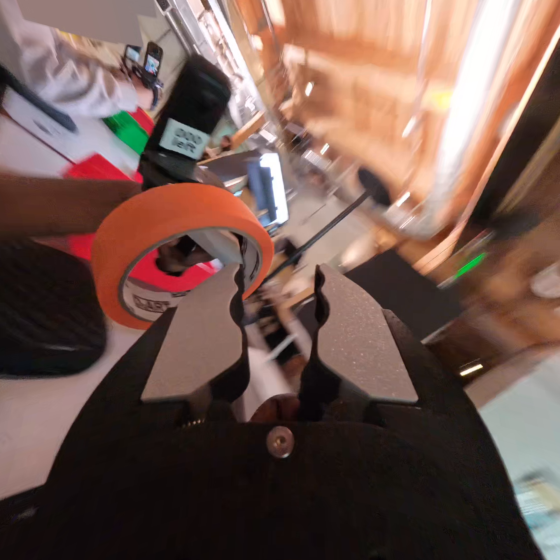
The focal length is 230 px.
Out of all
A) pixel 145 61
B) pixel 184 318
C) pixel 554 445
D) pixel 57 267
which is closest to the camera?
pixel 184 318

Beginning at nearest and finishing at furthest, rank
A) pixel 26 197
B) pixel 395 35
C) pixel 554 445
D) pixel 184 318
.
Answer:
pixel 184 318 < pixel 26 197 < pixel 395 35 < pixel 554 445

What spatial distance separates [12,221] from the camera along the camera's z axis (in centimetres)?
21.1

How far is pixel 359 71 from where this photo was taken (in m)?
2.76

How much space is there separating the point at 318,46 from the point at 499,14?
2.72 m

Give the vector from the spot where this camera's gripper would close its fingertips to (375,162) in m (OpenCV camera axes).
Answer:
(1.509, -1.850, 3.565)

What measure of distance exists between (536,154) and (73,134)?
2843 millimetres

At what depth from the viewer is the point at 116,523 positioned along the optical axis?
0.129ft

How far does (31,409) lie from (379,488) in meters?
0.29

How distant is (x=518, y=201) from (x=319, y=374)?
3764 millimetres

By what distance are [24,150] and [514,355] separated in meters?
6.27

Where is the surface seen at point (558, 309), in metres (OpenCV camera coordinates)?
(3.696, 0.389, 3.119)

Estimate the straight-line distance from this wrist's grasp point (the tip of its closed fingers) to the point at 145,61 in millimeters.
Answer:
971

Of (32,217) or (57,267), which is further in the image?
(57,267)

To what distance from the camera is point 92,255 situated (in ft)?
0.39

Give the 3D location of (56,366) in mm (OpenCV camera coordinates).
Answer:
(-217, 84, 228)

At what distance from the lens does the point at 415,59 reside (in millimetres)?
2422

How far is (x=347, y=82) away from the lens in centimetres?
358.3

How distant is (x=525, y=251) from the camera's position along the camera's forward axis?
9.961ft

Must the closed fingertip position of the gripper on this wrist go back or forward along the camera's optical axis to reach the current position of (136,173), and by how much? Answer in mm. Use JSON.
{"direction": "forward", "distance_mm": 654}

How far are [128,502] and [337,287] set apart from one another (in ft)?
0.29

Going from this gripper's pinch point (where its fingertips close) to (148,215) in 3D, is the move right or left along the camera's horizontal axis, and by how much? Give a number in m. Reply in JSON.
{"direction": "left", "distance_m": 0.060}

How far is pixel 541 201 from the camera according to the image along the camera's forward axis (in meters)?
2.49

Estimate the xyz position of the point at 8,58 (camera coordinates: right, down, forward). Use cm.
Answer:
(-61.6, -50.3, 53.3)

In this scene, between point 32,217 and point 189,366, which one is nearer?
point 189,366

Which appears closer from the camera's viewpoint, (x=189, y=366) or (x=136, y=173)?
(x=189, y=366)

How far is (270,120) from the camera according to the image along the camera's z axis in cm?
496.5
